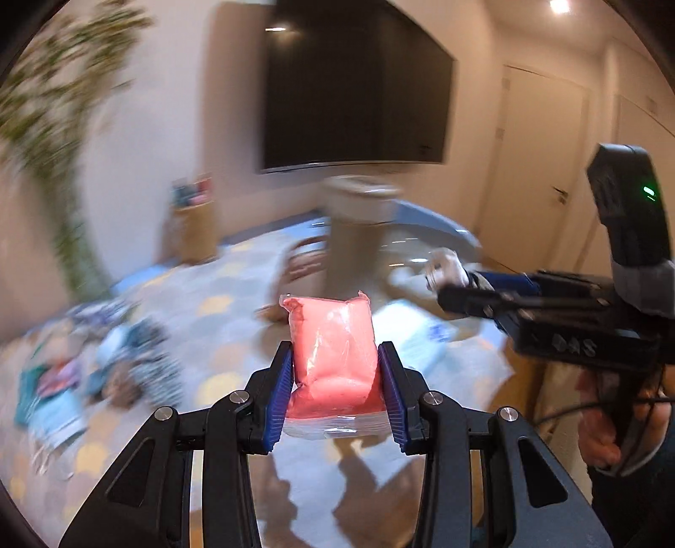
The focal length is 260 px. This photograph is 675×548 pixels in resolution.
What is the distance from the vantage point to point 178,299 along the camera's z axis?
361 millimetres

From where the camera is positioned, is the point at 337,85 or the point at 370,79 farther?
the point at 370,79

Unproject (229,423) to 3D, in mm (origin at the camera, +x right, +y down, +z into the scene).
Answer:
(-28, 38, 57)

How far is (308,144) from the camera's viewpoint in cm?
49.3

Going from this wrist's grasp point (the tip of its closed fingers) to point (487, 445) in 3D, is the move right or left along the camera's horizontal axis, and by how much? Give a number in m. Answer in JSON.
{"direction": "right", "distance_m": 0.045}

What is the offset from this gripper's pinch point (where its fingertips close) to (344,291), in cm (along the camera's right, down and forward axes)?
(1.0, -2.5, 13.9)

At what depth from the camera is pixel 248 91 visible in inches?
16.44

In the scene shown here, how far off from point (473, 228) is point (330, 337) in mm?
2751

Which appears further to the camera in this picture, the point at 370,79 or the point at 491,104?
the point at 491,104

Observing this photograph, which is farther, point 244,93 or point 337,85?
point 337,85

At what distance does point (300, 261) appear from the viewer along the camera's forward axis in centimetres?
32.5

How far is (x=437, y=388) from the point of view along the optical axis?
272 millimetres

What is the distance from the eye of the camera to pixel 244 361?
11.37 inches

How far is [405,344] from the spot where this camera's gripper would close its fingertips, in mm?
151

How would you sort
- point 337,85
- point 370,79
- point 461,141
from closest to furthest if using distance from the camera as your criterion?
point 337,85
point 370,79
point 461,141

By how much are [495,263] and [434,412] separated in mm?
2788

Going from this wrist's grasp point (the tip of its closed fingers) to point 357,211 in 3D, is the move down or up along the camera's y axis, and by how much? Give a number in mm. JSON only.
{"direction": "up", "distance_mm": 95}

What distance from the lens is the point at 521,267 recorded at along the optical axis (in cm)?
213.1

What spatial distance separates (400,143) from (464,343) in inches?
26.13

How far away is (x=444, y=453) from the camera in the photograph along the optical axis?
4.6cm

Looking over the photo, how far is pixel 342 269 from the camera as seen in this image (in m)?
0.257

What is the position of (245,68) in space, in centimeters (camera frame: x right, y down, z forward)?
(-18.4, -44.1, 37.8)

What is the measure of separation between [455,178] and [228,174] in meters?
1.477

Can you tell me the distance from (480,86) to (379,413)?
6.559ft

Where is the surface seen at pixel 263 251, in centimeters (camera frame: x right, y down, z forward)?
(-14.0, -6.0, 50.2)

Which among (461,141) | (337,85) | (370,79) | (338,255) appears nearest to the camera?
(338,255)

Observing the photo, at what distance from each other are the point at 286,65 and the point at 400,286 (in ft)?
1.496
